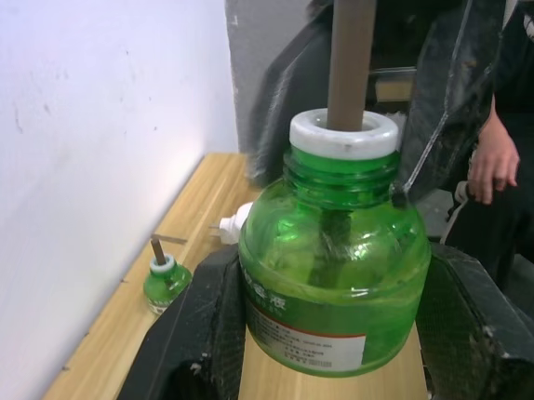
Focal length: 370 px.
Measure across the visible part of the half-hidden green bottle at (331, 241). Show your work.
Real size ≈ 3.9 cm
Edge pixels: (246, 220), (428, 265)
Apparent size = √((428 - 246)² + (265 - 220)²) = 187 px
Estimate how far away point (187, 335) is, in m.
0.062
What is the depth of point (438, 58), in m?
0.074
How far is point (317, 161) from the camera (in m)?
0.066
